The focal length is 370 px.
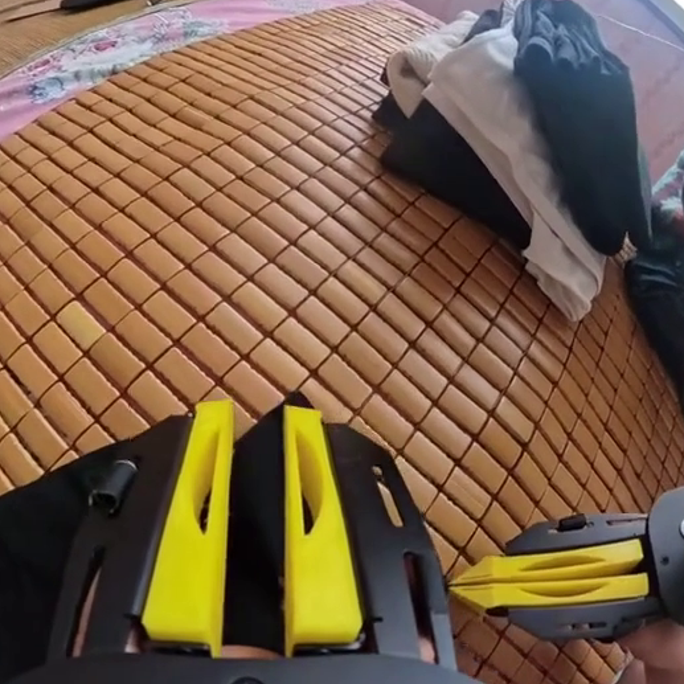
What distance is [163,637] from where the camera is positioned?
4.6 cm

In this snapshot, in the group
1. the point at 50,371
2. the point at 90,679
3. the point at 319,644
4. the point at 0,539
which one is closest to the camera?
the point at 90,679

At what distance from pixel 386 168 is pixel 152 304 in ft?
0.926

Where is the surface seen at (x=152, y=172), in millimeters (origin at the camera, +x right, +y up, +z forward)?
(-170, 169, 308)

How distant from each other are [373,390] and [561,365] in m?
0.215

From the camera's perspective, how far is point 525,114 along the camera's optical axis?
29.6 centimetres

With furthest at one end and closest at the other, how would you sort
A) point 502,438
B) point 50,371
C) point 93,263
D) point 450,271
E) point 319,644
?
1. point 450,271
2. point 502,438
3. point 93,263
4. point 50,371
5. point 319,644

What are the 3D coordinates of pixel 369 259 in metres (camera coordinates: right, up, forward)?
(0.026, 0.073, 0.332)

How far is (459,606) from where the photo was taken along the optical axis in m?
0.231

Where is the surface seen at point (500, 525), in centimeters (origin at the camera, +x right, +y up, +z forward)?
(13.7, -14.2, 27.1)

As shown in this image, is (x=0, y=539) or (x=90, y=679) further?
(x=0, y=539)

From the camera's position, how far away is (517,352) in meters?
0.342

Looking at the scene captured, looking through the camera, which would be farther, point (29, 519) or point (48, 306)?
point (48, 306)

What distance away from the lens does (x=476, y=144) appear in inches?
13.17

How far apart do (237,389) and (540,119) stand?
35.9cm

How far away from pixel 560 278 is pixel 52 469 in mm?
460

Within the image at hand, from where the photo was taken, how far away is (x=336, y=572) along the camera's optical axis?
6.5 centimetres

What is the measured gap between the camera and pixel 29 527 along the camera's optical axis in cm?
16.3

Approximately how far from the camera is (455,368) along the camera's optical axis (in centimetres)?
31.4

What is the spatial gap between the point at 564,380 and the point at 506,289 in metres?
0.107

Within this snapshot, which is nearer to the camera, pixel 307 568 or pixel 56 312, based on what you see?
pixel 307 568

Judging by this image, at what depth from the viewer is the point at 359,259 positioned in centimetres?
32.9

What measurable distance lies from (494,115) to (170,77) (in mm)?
374
